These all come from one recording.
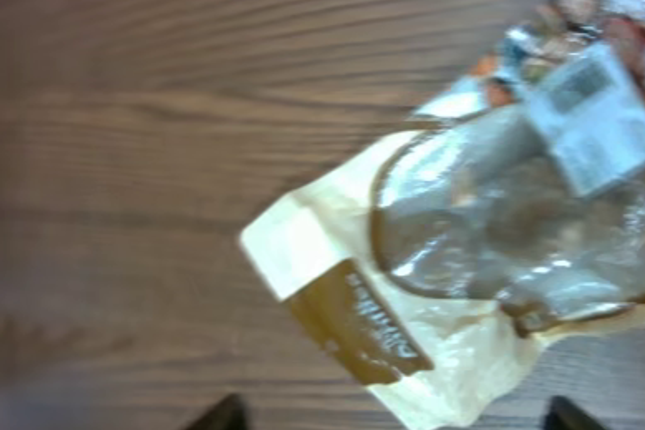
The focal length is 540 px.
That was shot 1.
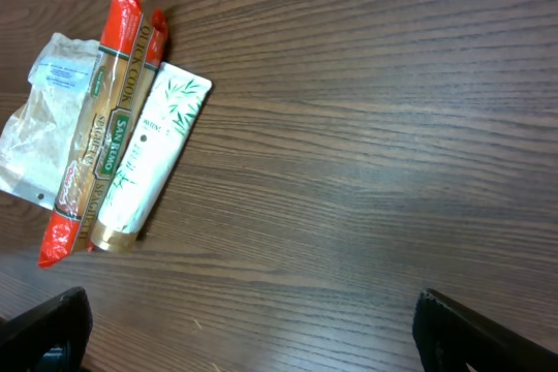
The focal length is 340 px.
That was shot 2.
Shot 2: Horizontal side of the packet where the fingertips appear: right
